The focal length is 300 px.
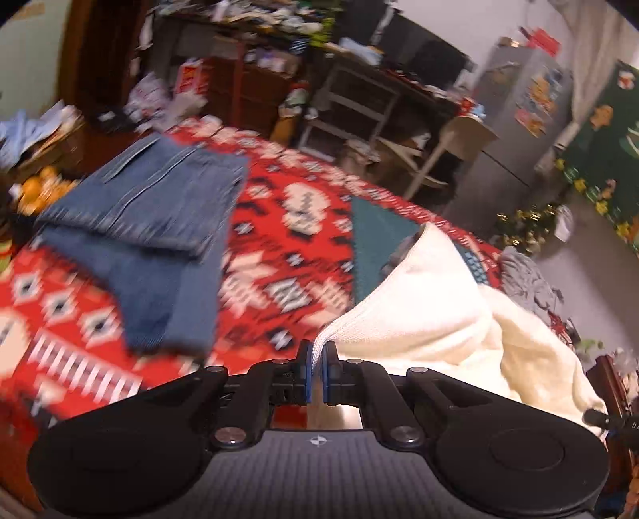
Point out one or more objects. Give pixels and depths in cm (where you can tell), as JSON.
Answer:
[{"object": "green cutting mat", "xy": [375, 239], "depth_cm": 42.2}, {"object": "red patterned tablecloth", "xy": [287, 247], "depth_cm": 33.1}, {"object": "cream knit sweater", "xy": [431, 311]}]

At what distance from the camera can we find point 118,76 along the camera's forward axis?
1.223 meters

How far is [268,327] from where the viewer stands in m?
0.249

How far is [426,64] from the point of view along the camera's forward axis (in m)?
1.496

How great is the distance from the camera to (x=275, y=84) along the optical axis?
1397 mm

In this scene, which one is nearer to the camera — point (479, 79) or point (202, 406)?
point (202, 406)

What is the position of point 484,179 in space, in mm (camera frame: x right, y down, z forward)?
(984, -596, 1506)

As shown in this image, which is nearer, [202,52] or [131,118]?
[131,118]

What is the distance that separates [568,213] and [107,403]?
5.975ft

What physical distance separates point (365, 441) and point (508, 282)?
57.6cm

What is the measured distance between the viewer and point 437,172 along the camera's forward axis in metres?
1.134

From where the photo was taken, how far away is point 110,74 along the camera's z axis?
124.0 cm

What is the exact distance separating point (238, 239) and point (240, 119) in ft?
5.189

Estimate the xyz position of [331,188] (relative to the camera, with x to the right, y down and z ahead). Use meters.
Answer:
(0.020, -0.152, 0.482)

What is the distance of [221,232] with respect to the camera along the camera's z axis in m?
0.274

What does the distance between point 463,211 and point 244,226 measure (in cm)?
170.2

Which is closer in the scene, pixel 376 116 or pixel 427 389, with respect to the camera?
pixel 427 389

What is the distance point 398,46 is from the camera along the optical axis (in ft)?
4.693
